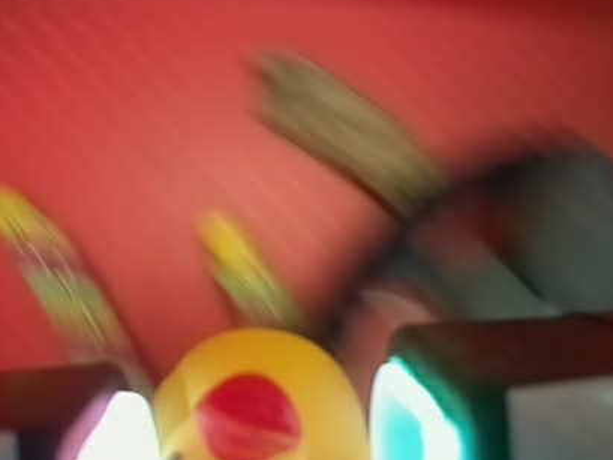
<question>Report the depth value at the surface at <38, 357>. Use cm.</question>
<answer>14.6 cm.</answer>
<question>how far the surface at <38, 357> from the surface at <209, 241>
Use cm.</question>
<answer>6.4 cm.</answer>
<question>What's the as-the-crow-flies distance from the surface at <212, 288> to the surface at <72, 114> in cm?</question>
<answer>7.3 cm.</answer>
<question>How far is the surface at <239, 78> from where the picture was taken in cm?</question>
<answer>16.2 cm.</answer>
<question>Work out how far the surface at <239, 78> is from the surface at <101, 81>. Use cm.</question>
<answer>4.5 cm.</answer>
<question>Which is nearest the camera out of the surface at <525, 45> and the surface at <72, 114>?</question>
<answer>The surface at <72, 114>.</answer>
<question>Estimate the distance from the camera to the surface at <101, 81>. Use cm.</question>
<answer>15.6 cm.</answer>
